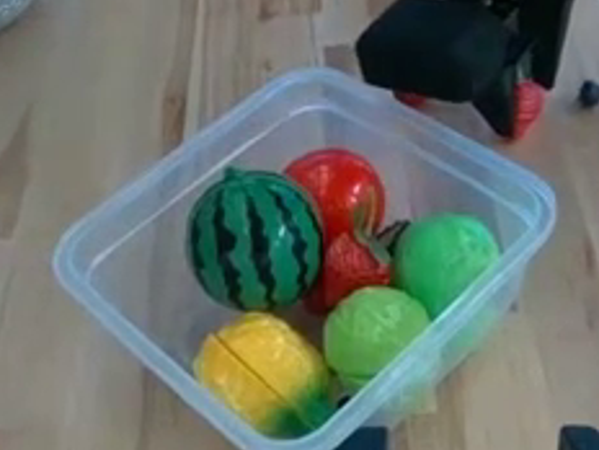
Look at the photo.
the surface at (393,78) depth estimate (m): 0.386
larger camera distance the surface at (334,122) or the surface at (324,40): surface at (324,40)
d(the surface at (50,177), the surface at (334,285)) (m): 0.240
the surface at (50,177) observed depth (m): 0.547
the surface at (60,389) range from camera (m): 0.429
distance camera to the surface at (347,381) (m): 0.355
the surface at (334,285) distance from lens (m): 0.382
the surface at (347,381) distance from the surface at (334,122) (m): 0.156
